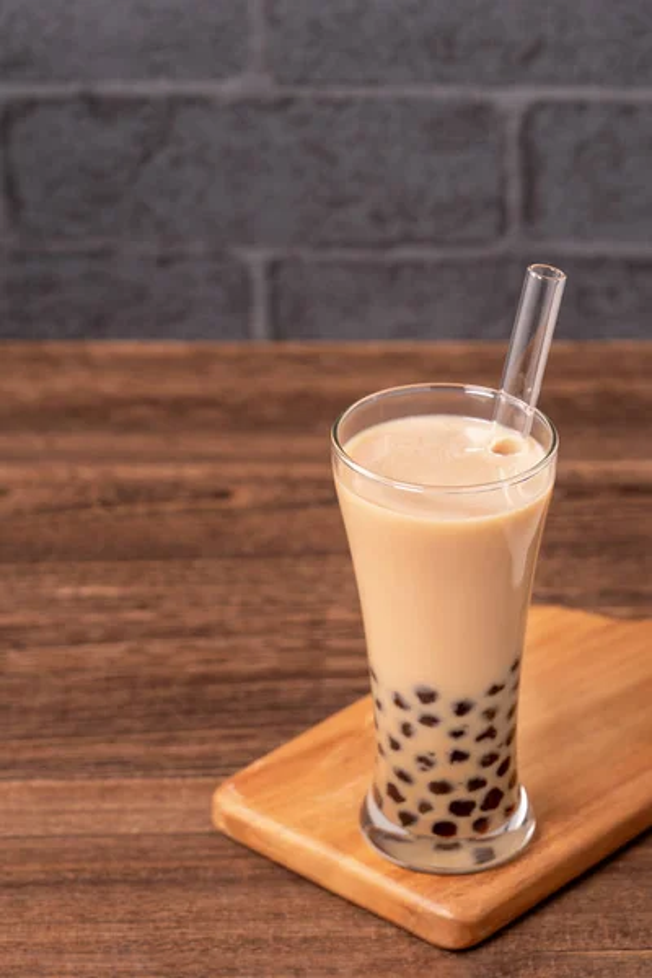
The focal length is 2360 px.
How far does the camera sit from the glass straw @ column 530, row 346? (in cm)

81.0 centimeters

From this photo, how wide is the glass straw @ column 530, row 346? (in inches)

0.5 inches

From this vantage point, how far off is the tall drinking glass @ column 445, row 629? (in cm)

80.9 centimeters

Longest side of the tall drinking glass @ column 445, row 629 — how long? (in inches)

6.6 inches

